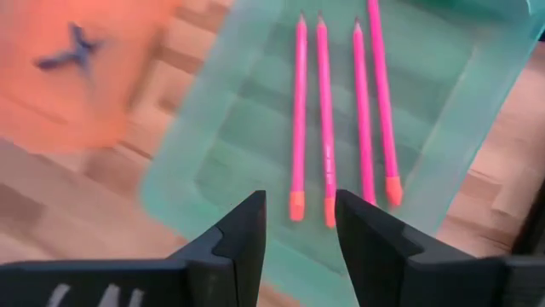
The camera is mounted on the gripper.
Q1. The long pink pencil seen at <326, 105> — how much sideways and how much up or down to line up in centimetres? Just the number. Positive means right and up.
A1. 3.1, 1.0

Q2. Determine the lateral and vertical displacement of the end effector required to align it with the mint green bin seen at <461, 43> in the end effector's frame. Report lengths in centimetres. Just the number. Positive means right and up.
A2. 14.5, 6.2

Q3. How far ahead along the tool axis is the long pink pencil seen at <326, 105> from the TCP in centimetres? Just the number.
A3. 14.6

